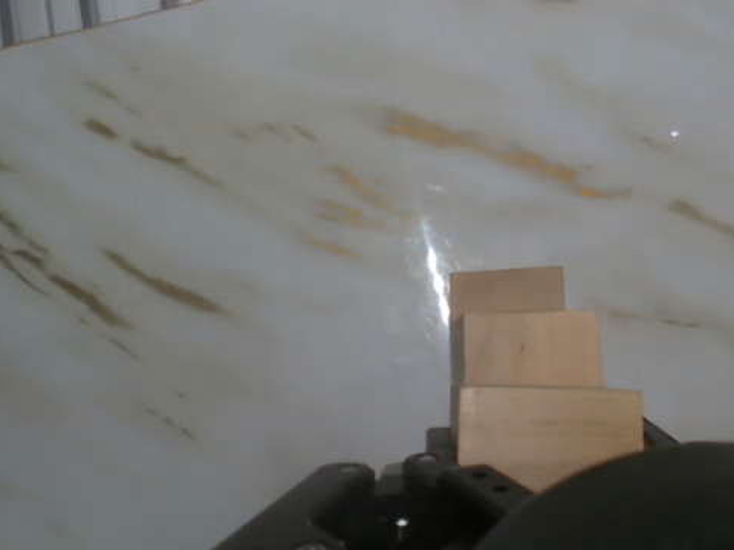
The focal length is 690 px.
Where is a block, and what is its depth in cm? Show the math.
Location: (525, 349)
Opposite edges: (464, 348), (600, 348)
Size in pixels = 600 - 464 = 136 px
True size ≈ 4.7 cm
Distance from the camera = focal length * true size / size in pixels = 690 * 4.7 / 136 = 23.8 cm
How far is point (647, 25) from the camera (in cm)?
36.1
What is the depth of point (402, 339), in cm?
34.0
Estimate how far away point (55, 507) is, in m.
0.334
